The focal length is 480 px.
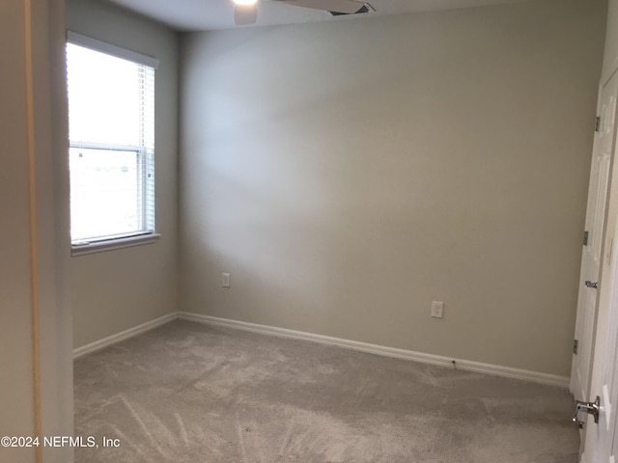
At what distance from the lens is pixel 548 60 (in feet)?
10.3

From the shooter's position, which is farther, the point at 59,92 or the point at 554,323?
the point at 554,323

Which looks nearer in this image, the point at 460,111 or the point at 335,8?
the point at 335,8

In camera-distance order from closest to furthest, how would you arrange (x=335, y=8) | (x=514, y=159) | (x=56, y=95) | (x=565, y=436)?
(x=56, y=95)
(x=335, y=8)
(x=565, y=436)
(x=514, y=159)

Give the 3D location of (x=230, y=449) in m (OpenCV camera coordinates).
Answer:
(-0.39, 1.09, 2.43)

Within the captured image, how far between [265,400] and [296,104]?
224 centimetres

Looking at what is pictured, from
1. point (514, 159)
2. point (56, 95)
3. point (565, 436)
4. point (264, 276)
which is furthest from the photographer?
point (264, 276)

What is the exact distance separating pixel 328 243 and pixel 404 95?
126 cm

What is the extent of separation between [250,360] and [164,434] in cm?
106

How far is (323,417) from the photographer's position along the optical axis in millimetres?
2762

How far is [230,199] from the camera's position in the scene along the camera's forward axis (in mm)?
4188

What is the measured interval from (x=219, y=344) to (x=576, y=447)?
2493 millimetres

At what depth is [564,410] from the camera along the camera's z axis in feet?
9.57

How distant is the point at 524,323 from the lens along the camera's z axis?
11.0ft

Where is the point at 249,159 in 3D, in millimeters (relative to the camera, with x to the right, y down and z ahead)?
(-498, -603, 4066)

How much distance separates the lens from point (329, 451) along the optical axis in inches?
95.5

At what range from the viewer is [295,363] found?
352 centimetres

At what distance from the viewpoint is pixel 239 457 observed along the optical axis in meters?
2.35

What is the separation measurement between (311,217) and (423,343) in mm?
1297

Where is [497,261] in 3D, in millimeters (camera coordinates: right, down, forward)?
(1314, 212, 3375)

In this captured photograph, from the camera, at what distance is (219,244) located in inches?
169

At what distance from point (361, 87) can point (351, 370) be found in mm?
2076
